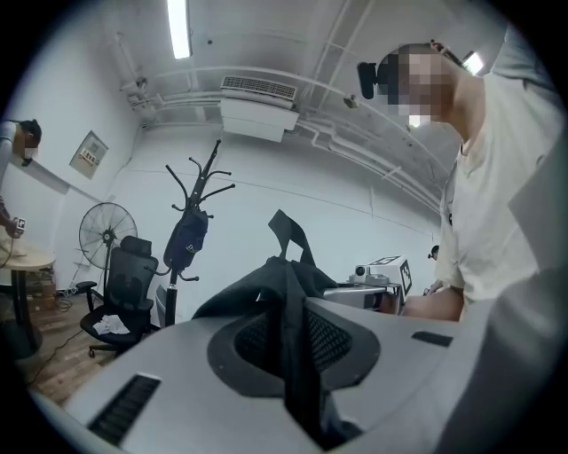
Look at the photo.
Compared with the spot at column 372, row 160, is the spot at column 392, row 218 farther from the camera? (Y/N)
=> Y
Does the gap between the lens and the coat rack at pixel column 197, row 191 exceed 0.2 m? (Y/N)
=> Y
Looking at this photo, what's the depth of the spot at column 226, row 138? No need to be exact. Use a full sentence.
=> The spot at column 226, row 138 sits 1.8 m from the camera.
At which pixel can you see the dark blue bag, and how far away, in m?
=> column 186, row 241, 0.5 m
